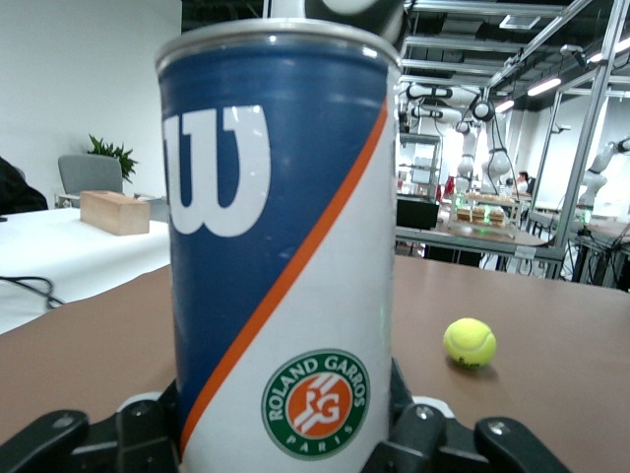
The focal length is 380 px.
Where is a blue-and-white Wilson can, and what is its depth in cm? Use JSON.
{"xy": [279, 107], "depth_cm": 8.3}
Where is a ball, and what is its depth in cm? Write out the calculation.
Pixel: (469, 339)
Endpoints: (449, 353), (492, 332)
Size in pixels = √((492 − 449)² + (353 − 332)²) = 48 px
Actual size ≈ 6.7 cm
Depth = focal length × actual size ÷ size in pixels = 380 × 6.7 ÷ 48 = 53.0 cm
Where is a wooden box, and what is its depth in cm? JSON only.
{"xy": [119, 214], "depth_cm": 106.3}
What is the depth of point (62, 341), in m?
0.486
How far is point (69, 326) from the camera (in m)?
0.524
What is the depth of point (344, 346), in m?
0.095
